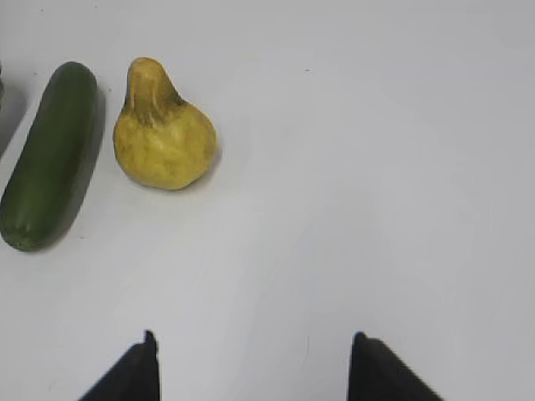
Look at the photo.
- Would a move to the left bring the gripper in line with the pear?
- yes
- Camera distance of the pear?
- ~0.386 metres
